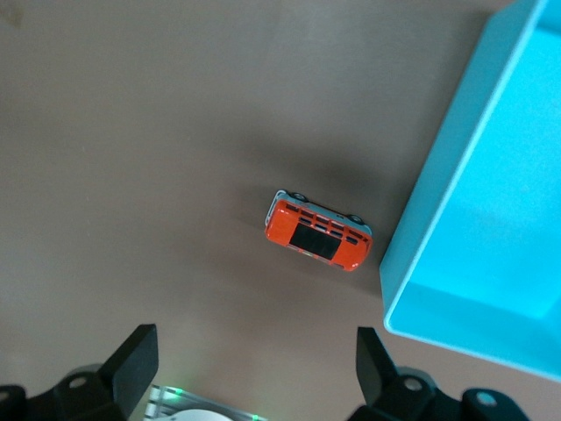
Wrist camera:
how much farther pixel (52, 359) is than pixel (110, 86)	168 millimetres
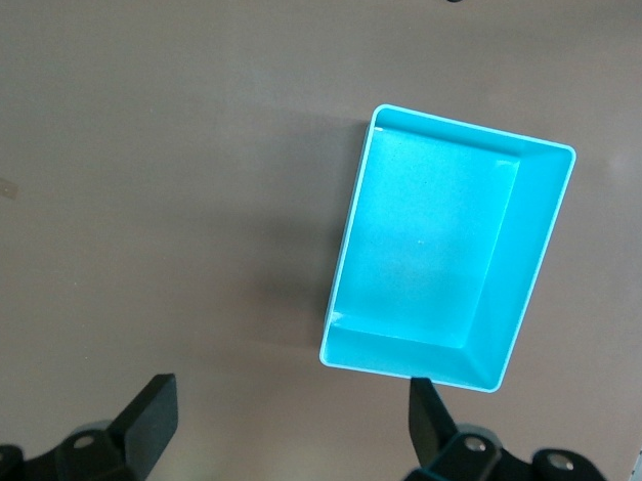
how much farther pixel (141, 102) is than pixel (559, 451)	420 millimetres
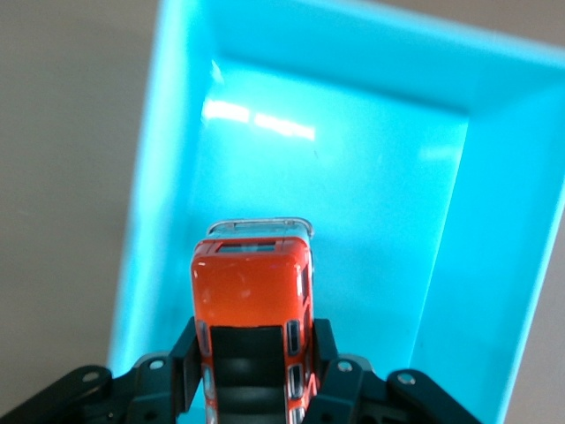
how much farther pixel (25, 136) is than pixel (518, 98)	37 millimetres
